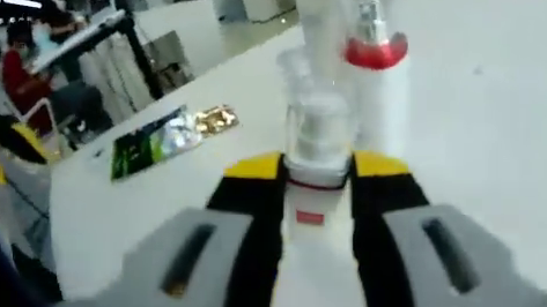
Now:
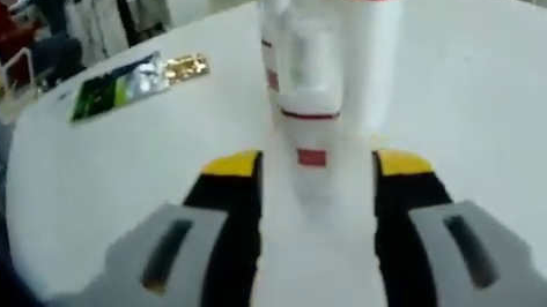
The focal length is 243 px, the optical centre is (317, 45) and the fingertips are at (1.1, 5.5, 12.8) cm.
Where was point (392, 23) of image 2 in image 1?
[401, 81]
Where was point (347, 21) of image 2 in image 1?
[360, 87]
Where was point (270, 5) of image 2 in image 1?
[289, 69]
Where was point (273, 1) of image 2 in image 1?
[292, 67]
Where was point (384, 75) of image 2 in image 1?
[399, 122]
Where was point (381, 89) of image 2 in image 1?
[397, 133]
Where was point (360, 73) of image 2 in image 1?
[377, 126]
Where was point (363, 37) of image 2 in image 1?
[376, 99]
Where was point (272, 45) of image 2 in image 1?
[293, 108]
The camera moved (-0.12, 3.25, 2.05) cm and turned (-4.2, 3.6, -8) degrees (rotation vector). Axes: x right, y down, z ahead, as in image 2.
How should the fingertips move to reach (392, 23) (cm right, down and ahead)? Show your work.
Same point in image 1: (401, 81)
Lens distortion: too large to triangulate
Depth by eye: about 14.2 cm
Right of the camera: about 4.6 cm
Down from the camera: about -1.3 cm
From the fingertips = (right, down, depth) - fingertips = (4.6, -1.3, 14.2) - (1.1, 5.5, 12.8) = (3.5, -6.8, 1.4) cm
Between the fingers? no
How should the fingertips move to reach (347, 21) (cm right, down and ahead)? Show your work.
Same point in image 1: (360, 87)
Lens distortion: small
Without the rotation = (360, 87) rotated by (4.2, -3.6, 8) degrees = (339, 73)
Disparity in y = 73 - 21 = 52 px
Pixels from centre = 73 - 45 = 28 px
Depth = (focal length * move down - pixels from centre * move ahead) / disparity = (243 * 3.25 - 28 * 2.05) / 52 = (789.75 - 57.4) / 52 = 732.35 / 52 = 14.1 cm
Right of the camera = (x - centre x) * depth / focal length = (347 - 317) * 14.1 / 243 = 1.7 cm
Down from the camera = (y - centre y) * depth / focal length = (21 - 45) * 14.1 / 243 = -1.4 cm
From the fingertips = (right, down, depth) - fingertips = (1.7, -1.4, 14.1) - (1.1, 5.5, 12.8) = (0.6, -6.9, 1.3) cm
Between the fingers? no
